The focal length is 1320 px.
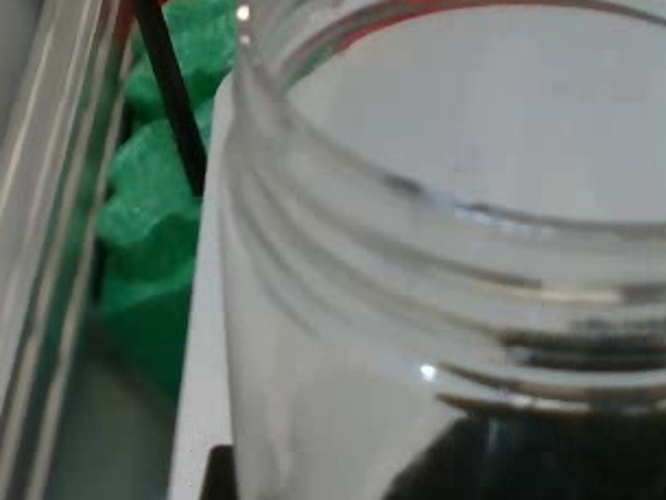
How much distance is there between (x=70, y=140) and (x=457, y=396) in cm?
78.4

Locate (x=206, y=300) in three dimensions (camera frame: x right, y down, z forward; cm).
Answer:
(-6.3, 2.5, 65.9)

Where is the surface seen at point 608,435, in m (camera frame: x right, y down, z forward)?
(0.024, 0.016, 0.120)

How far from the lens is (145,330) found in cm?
86.9

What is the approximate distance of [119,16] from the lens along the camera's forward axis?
101.6cm

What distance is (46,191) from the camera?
83.8cm

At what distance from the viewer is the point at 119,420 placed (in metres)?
0.973

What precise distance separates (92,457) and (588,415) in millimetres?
834

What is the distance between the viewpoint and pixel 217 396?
0.608 meters

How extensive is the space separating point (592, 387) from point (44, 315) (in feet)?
2.200

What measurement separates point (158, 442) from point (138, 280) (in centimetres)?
22.0

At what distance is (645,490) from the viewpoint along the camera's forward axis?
12.4cm

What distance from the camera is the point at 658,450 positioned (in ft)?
0.399

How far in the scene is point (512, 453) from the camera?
122 mm

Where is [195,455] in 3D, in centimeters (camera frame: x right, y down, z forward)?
(-6.1, 9.2, 58.5)

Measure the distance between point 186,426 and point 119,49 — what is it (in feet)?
1.536

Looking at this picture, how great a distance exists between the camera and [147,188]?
2.806ft
